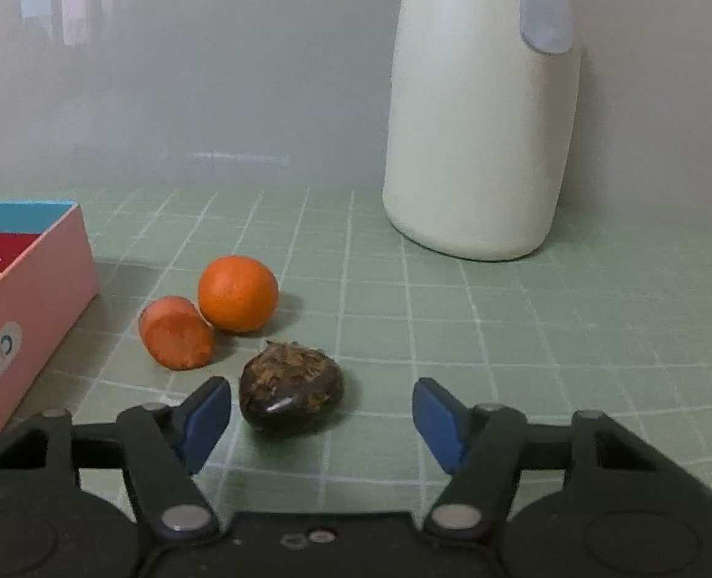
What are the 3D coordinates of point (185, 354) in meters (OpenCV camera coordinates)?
(-0.076, 0.030, 0.195)

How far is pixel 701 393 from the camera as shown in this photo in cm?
19.5

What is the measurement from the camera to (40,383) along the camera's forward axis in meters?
0.18

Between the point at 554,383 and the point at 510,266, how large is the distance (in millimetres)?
107

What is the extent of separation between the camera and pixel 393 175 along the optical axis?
0.30 m

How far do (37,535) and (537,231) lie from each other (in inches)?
12.08

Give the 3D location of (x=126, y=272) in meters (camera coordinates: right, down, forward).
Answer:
(-0.144, -0.010, 0.263)

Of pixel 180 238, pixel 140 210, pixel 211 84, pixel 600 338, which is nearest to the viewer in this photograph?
pixel 600 338

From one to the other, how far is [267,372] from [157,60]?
335 millimetres

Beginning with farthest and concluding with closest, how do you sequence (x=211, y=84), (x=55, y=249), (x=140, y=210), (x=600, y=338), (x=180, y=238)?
(x=211, y=84) > (x=140, y=210) > (x=180, y=238) > (x=600, y=338) > (x=55, y=249)

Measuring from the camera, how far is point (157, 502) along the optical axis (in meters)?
0.06

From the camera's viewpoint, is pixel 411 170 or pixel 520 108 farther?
pixel 411 170

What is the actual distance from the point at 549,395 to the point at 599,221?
0.24 m

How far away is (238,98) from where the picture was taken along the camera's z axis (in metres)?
0.37

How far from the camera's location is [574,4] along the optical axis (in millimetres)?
167

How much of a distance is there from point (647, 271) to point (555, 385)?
0.556 feet

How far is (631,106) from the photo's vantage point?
1.128ft

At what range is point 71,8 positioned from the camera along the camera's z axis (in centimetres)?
32.0

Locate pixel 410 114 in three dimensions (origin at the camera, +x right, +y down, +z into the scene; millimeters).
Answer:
(35, -108, 270)

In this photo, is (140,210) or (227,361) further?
(140,210)

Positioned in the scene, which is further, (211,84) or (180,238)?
(211,84)

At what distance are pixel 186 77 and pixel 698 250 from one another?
501mm

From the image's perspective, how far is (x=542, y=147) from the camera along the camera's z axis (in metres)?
0.25
